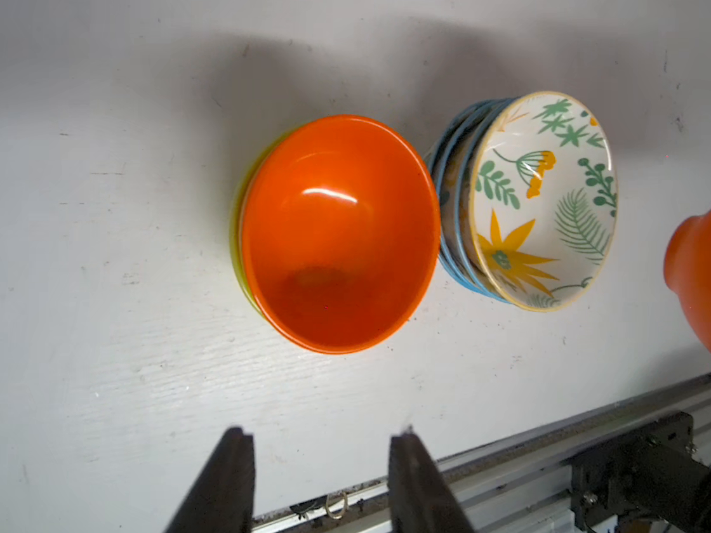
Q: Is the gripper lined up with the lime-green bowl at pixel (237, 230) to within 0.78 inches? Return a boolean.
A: False
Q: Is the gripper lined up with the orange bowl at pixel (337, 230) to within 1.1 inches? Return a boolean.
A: False
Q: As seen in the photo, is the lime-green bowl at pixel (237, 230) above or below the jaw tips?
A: Above
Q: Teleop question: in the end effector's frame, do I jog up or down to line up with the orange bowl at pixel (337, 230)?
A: down
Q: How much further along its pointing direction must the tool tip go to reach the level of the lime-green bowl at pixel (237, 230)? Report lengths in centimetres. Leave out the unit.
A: 11.5
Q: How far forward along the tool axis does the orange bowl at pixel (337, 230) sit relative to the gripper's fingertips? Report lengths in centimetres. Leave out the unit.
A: 16.6
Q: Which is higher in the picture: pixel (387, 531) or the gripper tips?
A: The gripper tips
